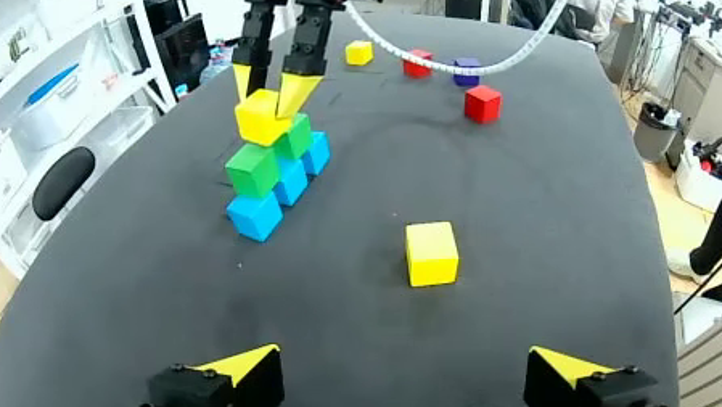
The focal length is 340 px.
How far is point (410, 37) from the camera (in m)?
0.57
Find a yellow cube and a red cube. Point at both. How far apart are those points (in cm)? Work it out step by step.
Yellow cube: pixel (431, 253), depth ≈ 21.0 cm
Red cube: pixel (481, 98), depth ≈ 34.2 cm
Offset across the image ≈ 16.9 cm
Depth offset = 34.2 - 21.0 = 13.2 cm
Distance = √(offset across the image² + depth offset²) = √(16.9² + 13.2²) = 21.4 cm
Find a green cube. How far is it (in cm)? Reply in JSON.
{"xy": [253, 171], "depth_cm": 22.8}
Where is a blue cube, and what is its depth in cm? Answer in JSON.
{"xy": [253, 216], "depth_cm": 23.8}
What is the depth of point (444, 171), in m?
0.31
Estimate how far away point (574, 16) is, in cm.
140.0
